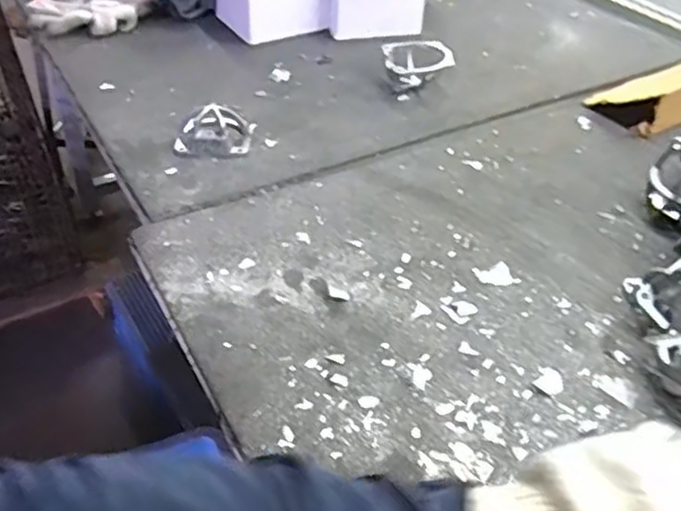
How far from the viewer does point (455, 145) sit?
0.819 metres

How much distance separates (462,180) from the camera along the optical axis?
0.772 metres

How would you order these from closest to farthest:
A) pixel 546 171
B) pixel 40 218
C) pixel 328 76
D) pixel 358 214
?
pixel 358 214
pixel 546 171
pixel 328 76
pixel 40 218

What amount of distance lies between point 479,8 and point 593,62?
0.692ft

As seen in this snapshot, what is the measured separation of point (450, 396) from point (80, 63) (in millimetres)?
725

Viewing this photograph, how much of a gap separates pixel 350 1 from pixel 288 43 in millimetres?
101

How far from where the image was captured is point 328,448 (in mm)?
495

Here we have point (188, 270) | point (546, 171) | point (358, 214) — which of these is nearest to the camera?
point (188, 270)

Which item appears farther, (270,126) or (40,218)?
(40,218)

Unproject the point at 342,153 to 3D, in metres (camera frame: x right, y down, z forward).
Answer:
(0.001, -0.114, 0.796)

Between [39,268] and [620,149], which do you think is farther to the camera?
[39,268]

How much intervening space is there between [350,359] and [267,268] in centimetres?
13.1

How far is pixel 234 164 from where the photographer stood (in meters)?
0.764

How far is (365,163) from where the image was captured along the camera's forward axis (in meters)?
0.784

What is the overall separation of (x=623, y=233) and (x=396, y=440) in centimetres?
34.0

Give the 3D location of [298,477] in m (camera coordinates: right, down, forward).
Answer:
(-0.021, 0.110, 0.343)

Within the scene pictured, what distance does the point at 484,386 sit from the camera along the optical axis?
0.546 metres

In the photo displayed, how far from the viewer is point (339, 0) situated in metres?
0.994

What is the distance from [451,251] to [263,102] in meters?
0.339

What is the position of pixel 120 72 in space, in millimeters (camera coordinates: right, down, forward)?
(-291, -241, 917)

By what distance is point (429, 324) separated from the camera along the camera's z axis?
0.595 metres

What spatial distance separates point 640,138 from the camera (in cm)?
83.1

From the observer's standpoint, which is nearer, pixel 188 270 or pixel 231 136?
pixel 188 270
